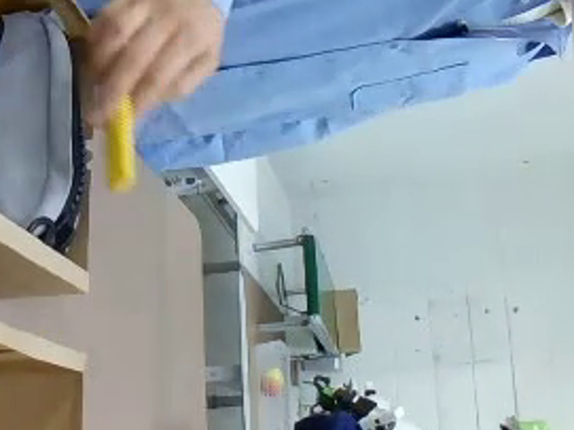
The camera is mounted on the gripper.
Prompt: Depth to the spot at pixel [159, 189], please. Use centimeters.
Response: Roughly 109.0 centimeters from the viewpoint.

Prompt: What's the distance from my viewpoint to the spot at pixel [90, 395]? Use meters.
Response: Looks like 0.771 meters.

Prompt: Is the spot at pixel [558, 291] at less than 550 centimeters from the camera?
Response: Yes

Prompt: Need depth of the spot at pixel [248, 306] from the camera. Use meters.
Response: Depth: 2.161 meters.

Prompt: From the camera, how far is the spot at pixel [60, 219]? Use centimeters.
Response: Its depth is about 57.1 centimeters.

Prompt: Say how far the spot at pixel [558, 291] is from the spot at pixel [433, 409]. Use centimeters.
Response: Close to 88.0 centimeters.

